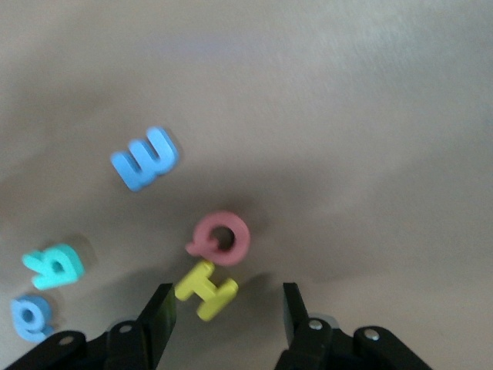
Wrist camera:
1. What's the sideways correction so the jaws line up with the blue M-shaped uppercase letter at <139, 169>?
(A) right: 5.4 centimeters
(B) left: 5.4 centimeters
(B) left: 5.4 centimeters
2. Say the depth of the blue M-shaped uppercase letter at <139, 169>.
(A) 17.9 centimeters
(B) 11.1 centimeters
(A) 17.9 centimeters
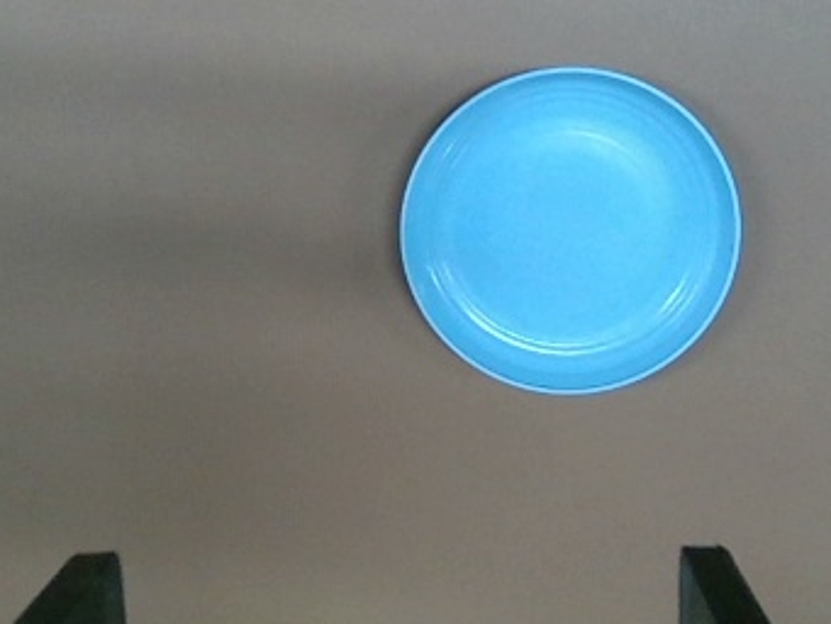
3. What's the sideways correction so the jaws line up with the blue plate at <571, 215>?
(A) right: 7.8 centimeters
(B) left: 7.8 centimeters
(A) right: 7.8 centimeters
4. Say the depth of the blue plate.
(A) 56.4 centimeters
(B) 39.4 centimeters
(A) 56.4 centimeters
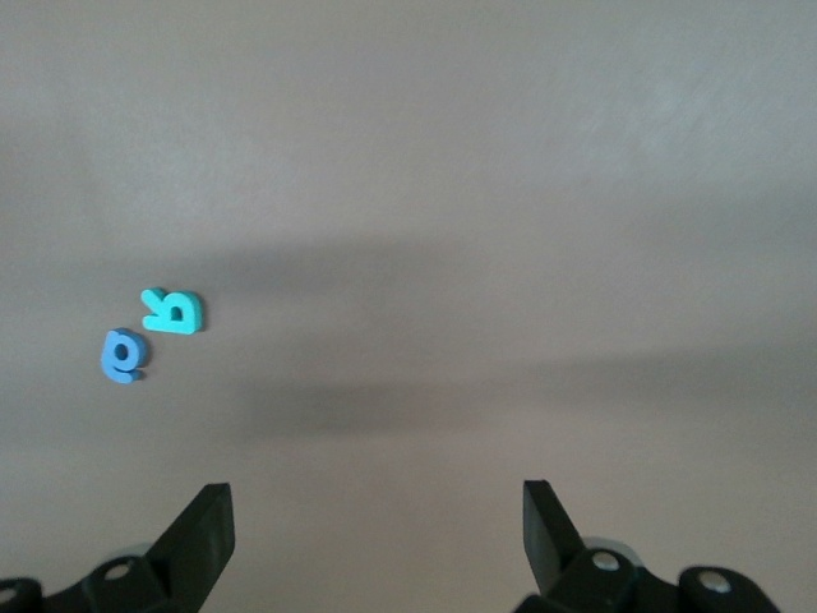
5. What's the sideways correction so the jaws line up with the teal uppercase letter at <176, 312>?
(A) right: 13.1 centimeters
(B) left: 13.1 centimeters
(B) left: 13.1 centimeters
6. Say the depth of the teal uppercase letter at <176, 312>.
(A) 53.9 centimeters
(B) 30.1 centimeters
(B) 30.1 centimeters
